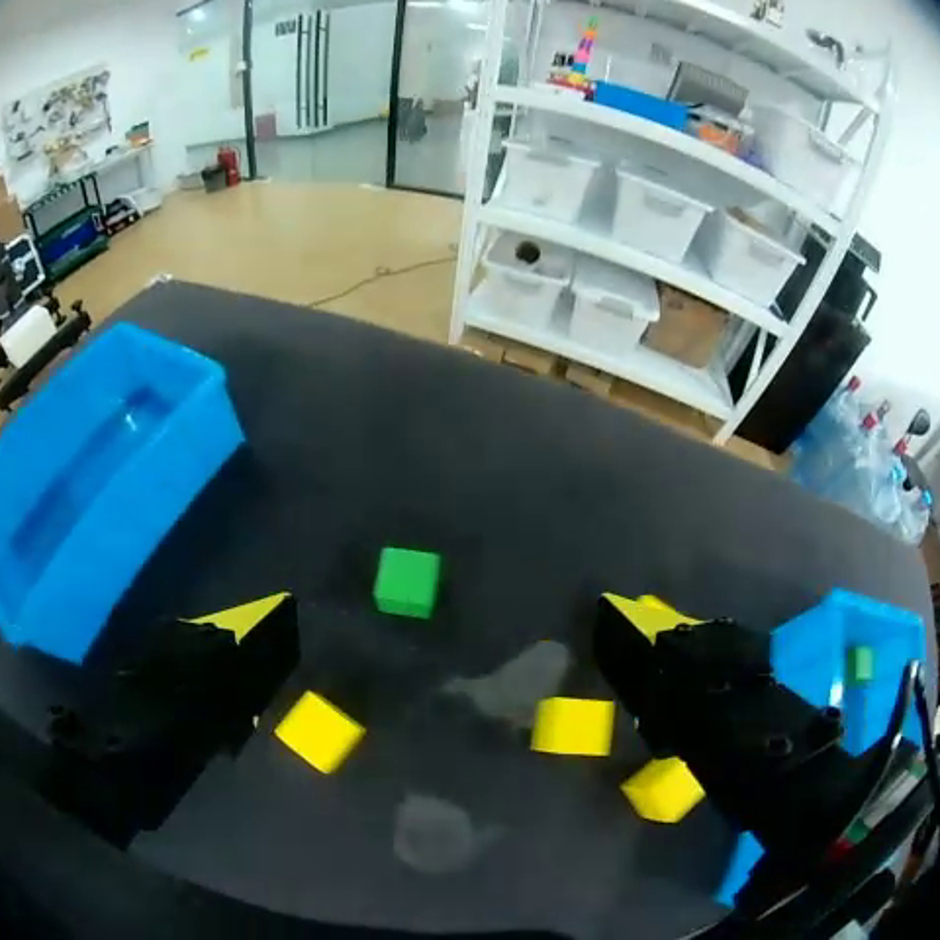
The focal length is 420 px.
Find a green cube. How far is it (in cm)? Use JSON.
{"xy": [406, 578], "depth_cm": 20.6}
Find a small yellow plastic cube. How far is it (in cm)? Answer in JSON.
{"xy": [672, 784], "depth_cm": 14.3}
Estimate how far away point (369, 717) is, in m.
0.182
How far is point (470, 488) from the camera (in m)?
0.280
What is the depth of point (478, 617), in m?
0.225
